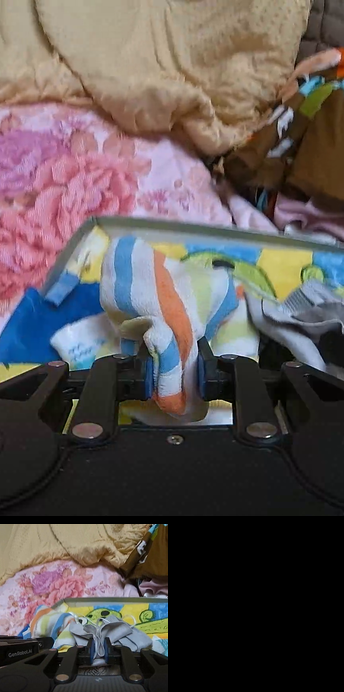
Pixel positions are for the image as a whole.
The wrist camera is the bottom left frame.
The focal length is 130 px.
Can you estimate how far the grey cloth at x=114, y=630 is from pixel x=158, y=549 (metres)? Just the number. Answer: 0.297
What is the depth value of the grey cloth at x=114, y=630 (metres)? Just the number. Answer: 0.141
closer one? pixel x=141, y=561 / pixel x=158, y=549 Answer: pixel x=158, y=549
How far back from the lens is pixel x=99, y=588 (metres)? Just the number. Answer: 0.439
